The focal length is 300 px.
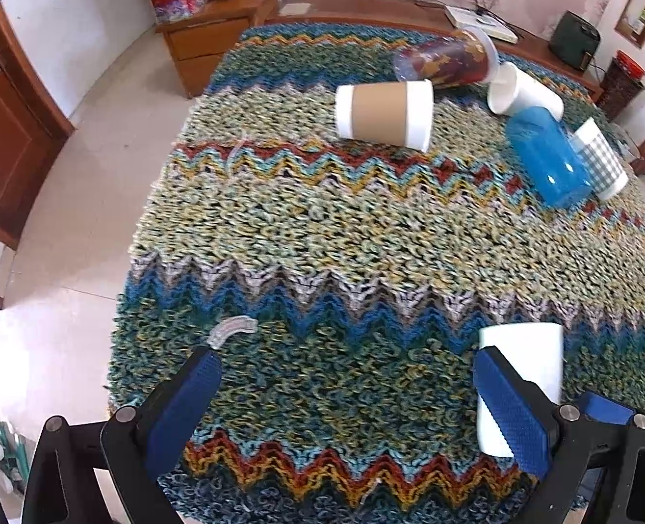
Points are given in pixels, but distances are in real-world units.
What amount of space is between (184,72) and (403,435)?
1.60 meters

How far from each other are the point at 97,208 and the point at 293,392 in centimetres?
139.8

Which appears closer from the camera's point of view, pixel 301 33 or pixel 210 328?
pixel 210 328

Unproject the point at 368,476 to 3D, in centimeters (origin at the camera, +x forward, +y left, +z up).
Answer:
(17.6, -3.0, -15.4)

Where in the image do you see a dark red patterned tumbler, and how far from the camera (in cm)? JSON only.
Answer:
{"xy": [444, 63], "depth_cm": 26.6}

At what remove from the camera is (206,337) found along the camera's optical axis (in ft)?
0.71

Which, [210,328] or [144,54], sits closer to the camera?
[210,328]

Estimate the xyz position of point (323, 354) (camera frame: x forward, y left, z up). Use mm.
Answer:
(210, 0, -67)

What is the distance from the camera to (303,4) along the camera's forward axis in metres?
1.05

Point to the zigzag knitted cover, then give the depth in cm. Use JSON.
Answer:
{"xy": [343, 228], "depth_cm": 24.6}

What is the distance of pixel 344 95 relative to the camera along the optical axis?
238 millimetres

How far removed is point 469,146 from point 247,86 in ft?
0.92

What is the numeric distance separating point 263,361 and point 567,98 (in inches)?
23.19

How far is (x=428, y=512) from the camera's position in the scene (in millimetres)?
159

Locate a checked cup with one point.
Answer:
[601,158]

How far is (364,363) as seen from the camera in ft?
0.68

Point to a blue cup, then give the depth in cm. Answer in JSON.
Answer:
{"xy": [546, 161], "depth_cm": 22.1}

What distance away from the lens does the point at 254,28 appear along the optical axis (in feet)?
1.32

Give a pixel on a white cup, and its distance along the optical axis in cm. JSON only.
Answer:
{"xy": [522, 94], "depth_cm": 24.9}

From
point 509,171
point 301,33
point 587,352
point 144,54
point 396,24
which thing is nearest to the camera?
point 587,352

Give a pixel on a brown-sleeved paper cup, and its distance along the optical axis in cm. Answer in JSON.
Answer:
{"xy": [385, 113], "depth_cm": 23.1}

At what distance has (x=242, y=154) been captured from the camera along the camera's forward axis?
0.28 meters

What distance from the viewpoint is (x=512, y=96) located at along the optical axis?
0.26 meters
